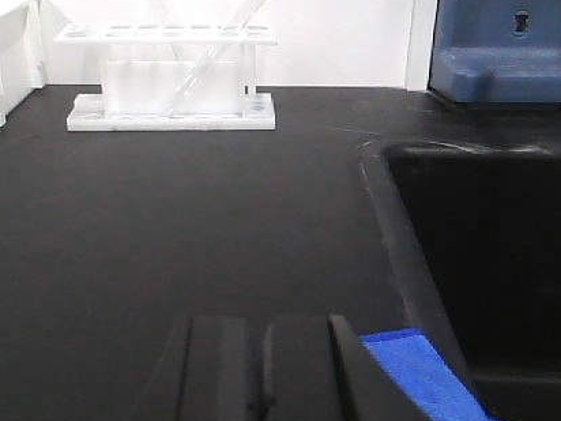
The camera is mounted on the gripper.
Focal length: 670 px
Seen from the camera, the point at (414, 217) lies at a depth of 68.2 cm.
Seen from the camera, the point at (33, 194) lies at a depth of 56.0 cm.
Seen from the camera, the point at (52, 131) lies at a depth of 68.4 cm.
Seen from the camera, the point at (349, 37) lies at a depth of 81.5 cm.
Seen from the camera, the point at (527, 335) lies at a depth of 73.7 cm.
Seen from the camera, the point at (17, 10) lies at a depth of 72.1 cm.
